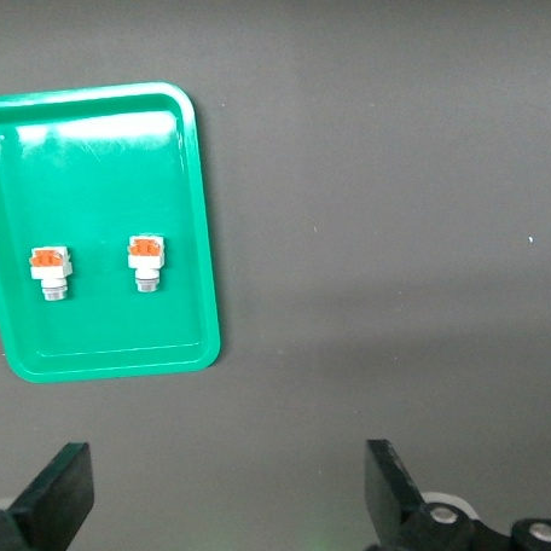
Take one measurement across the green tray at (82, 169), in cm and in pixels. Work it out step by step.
Real size ≈ 33.4 cm
Edges: (71, 89), (103, 377)
Apparent size = √((103 - 71)² + (377 - 89)²) = 290 px
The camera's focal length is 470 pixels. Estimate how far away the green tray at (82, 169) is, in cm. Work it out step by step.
Distance = focal length · real size / apparent size = 470 · 33.4 / 290 = 54.1 cm
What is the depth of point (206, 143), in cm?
53.7
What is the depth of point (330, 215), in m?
0.56
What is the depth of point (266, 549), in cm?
67.5
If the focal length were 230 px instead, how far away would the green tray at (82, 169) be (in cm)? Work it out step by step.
Distance = focal length · real size / apparent size = 230 · 33.4 / 290 = 26.5 cm
